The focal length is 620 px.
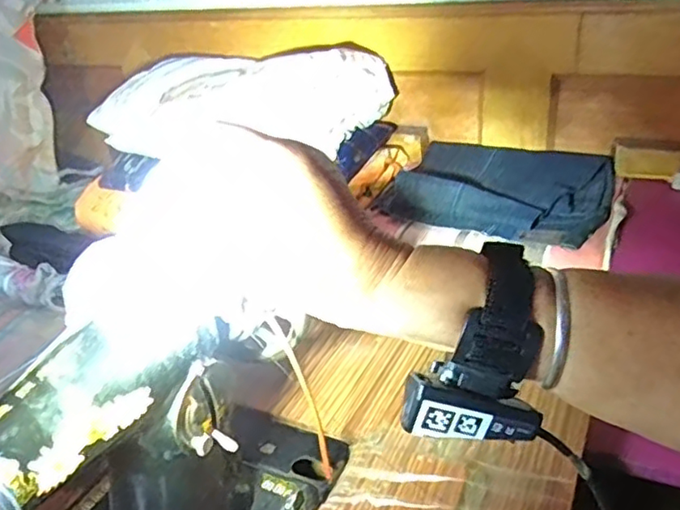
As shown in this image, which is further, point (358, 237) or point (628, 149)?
point (628, 149)

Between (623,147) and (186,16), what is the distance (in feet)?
2.882

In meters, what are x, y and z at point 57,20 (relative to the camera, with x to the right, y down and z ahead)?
(-0.621, -0.516, 1.404)

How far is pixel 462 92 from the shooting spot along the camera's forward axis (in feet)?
3.581

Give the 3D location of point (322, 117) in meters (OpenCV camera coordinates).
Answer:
(-0.027, -0.217, 0.991)

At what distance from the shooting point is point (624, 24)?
3.072 ft

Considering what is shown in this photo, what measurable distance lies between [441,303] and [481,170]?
770mm

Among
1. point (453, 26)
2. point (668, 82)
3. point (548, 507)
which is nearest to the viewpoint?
point (548, 507)

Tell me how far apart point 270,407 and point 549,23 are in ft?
2.509

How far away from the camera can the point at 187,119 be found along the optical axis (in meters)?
1.046

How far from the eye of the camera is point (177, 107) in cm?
104.0

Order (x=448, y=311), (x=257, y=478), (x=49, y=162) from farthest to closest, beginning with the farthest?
(x=49, y=162) → (x=257, y=478) → (x=448, y=311)

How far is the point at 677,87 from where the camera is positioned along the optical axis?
92.7cm

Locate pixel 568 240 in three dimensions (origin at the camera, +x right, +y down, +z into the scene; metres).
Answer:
(0.308, -0.019, 0.825)

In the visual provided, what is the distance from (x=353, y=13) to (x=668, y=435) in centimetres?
95.0

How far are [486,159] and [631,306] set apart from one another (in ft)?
2.675

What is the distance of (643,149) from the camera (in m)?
1.004

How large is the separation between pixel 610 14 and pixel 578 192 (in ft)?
0.881

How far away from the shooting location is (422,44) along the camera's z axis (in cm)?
107.6

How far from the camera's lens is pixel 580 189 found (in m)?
0.967

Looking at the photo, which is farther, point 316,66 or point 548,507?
point 316,66

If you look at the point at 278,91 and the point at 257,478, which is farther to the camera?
the point at 278,91

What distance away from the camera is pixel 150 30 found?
1.337 metres
